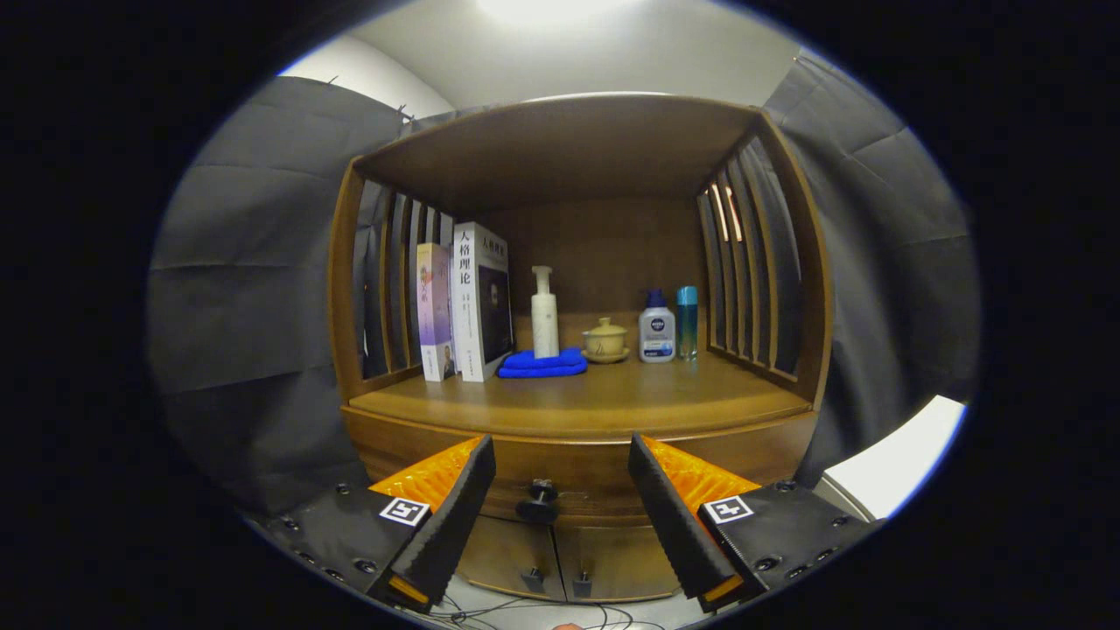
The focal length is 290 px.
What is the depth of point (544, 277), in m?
0.483
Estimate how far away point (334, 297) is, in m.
0.264
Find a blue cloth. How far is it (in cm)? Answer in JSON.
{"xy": [522, 366], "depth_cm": 41.5}
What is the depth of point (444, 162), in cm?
31.7
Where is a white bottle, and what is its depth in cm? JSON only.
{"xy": [546, 333], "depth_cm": 47.3}
